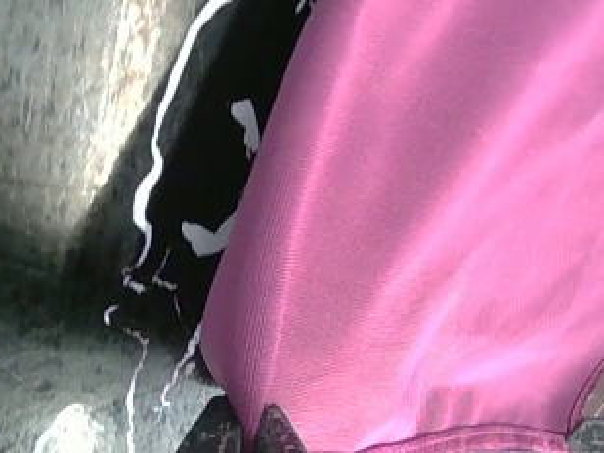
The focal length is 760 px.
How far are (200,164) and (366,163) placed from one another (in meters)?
0.040

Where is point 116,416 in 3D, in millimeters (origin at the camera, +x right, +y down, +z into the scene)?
(-37, 38, 146)

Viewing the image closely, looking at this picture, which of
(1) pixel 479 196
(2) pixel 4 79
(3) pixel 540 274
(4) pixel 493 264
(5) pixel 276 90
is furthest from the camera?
(3) pixel 540 274

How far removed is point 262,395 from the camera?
144 millimetres

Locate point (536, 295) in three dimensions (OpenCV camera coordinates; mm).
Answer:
(75, 23, 247)

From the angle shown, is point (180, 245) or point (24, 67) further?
point (180, 245)

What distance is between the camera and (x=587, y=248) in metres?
0.256

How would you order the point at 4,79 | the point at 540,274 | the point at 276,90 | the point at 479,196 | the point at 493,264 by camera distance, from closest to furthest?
the point at 4,79
the point at 276,90
the point at 479,196
the point at 493,264
the point at 540,274

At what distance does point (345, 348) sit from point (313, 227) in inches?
1.60

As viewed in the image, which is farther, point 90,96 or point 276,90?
point 276,90

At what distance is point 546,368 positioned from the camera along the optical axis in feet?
0.917

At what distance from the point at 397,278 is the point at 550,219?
0.226ft

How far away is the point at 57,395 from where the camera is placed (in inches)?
5.25

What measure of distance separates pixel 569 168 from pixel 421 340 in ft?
0.217

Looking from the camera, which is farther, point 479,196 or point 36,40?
point 479,196

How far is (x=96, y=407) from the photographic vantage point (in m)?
0.141

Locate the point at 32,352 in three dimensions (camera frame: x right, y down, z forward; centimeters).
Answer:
(-4.6, 2.1, 12.6)

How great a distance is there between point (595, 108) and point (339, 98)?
0.340 ft

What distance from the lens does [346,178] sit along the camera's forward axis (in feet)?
0.513

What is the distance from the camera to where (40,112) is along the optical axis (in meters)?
0.109

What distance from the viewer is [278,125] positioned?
0.453 feet

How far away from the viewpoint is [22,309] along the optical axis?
0.395 feet

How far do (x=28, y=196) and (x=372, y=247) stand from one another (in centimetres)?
8.2
